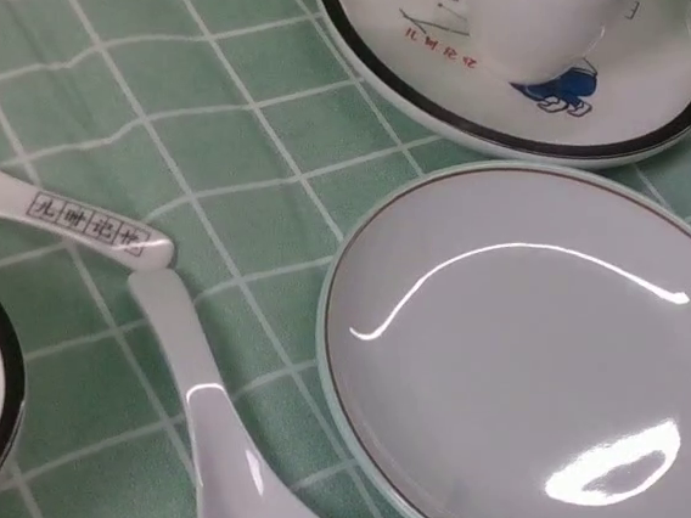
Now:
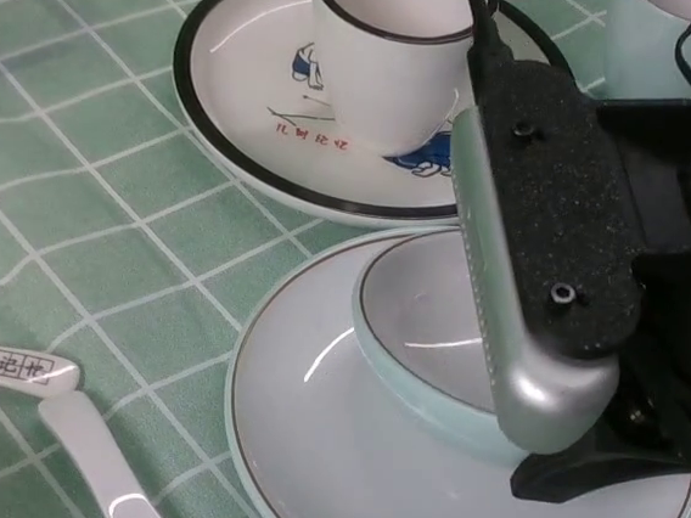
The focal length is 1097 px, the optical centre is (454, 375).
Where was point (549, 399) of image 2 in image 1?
moved
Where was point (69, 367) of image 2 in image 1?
[164, 243]
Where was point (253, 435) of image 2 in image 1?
[344, 349]
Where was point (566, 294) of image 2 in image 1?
moved
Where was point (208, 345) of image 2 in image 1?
[305, 247]
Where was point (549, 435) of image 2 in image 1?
moved
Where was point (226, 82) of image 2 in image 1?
out of view
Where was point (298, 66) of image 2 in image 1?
out of view
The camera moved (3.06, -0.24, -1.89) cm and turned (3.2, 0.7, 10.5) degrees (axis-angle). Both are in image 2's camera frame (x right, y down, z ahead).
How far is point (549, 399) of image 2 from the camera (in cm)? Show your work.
Match in image 1: it moved, so can't triangulate
Estimated depth: about 22.6 cm
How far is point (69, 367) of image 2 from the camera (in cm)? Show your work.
Match in image 1: (164, 243)
Lens distortion: small
Without the rotation = (164, 243) rotated by (-3.2, -0.7, -10.5) degrees = (137, 360)
Disparity in x = 137 - 69 = 68 px
Pixels from centre = 137 - 454 = -317 px
Depth = (focal length * move right - pixels from centre * move ahead) / disparity = (1097 * 3.06 - (-317) * (-1.89)) / 68 = (3356.82 - 599.13) / 68 = 2757.69 / 68 = 40.6 cm
